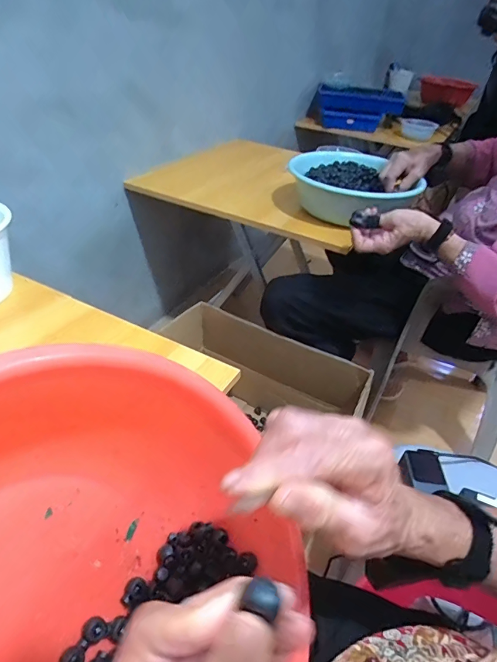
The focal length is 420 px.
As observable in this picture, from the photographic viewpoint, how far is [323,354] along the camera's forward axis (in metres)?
0.908

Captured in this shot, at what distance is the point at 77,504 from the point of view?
0.355 meters

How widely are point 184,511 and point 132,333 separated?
10.45 inches

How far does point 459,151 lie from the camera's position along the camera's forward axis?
0.971 metres

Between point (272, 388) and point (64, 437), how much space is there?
752 mm

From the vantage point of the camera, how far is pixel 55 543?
334mm

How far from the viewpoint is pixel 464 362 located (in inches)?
35.66

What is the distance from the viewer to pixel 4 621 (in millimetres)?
300

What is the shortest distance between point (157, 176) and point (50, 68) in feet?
1.080

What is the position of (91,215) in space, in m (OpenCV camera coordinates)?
(-0.371, -0.272, 0.990)

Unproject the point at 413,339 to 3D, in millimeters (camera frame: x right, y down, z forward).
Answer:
(348, 18, 886)

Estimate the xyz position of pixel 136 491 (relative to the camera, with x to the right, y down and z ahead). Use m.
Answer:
(-0.104, 0.149, 0.391)

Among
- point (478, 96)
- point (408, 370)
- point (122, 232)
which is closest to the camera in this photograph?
point (122, 232)

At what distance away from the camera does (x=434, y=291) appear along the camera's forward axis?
0.805 meters

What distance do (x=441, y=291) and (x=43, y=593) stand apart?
2.501ft

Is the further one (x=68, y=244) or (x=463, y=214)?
(x=68, y=244)

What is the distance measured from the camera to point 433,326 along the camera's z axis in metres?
0.851

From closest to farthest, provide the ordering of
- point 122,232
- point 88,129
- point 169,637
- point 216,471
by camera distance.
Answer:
point 169,637 < point 216,471 < point 88,129 < point 122,232

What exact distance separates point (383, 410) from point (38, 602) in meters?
0.982

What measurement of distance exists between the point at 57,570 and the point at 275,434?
231mm

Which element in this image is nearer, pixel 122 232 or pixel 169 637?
pixel 169 637

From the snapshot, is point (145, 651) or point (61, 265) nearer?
point (145, 651)

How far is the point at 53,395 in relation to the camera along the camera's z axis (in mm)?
297
